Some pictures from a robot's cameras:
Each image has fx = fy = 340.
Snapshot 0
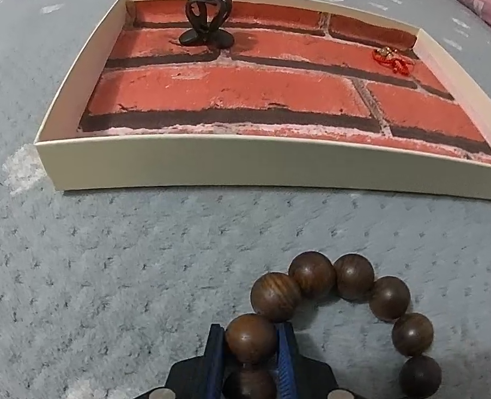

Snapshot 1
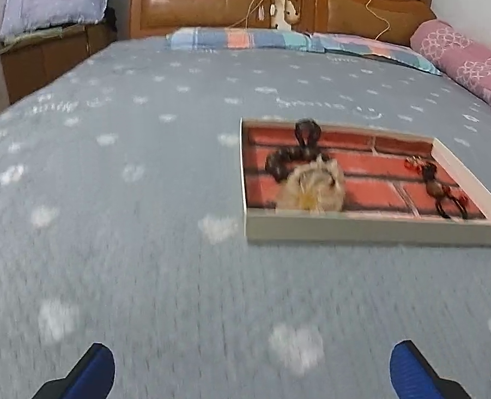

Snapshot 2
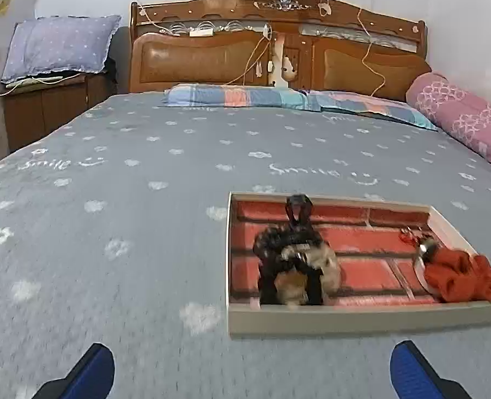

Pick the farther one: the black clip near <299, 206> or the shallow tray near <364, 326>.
black clip
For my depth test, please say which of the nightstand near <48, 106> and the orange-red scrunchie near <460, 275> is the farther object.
nightstand
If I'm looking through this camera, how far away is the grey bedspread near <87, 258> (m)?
0.376
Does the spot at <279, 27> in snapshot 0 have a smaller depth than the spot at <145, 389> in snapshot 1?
no
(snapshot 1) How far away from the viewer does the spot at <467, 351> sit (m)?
0.214
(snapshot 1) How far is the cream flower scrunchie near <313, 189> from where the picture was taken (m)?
0.350
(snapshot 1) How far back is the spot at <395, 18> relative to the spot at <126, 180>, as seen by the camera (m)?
1.209
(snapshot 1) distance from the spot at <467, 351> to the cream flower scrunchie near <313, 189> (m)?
0.220
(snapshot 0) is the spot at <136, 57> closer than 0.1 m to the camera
no
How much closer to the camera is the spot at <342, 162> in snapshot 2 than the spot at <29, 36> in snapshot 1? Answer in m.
0.599
